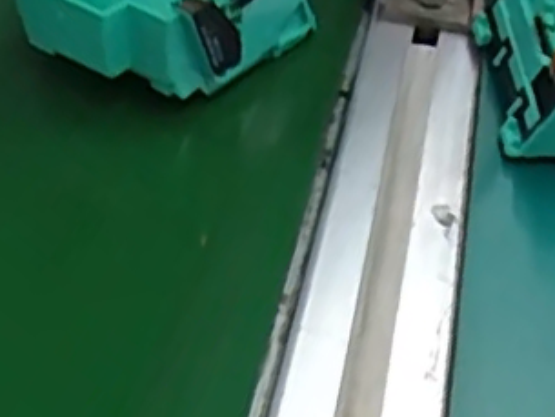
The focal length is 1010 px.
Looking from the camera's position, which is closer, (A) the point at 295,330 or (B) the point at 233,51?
(A) the point at 295,330

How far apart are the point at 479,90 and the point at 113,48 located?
0.114 m

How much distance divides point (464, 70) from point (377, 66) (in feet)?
0.094

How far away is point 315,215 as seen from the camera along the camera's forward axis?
0.914 feet

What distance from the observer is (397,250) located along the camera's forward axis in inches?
10.32

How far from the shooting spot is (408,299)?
0.250m

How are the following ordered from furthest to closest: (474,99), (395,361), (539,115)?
1. (474,99)
2. (539,115)
3. (395,361)

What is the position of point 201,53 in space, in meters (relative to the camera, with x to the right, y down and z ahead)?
(-0.022, -0.045, 0.294)

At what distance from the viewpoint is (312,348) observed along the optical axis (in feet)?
0.785

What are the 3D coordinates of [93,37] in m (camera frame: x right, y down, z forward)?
(-0.052, -0.049, 0.290)

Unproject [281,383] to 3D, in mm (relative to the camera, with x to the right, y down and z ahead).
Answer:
(1, 40, 234)

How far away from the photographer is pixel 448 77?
1.065 ft

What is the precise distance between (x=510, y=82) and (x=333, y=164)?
6.1cm

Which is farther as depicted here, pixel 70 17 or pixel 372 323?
pixel 70 17

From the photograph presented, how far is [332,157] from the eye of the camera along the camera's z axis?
29.7 cm

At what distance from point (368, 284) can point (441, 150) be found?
62 mm

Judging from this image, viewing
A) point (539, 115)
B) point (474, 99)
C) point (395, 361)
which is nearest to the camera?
point (395, 361)

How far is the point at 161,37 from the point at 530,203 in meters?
0.114

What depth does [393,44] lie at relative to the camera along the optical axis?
339 mm

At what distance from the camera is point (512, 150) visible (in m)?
0.288

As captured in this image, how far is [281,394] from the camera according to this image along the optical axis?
231 mm

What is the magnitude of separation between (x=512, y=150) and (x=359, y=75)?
0.064m

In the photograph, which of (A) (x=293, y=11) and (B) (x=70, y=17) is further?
(A) (x=293, y=11)
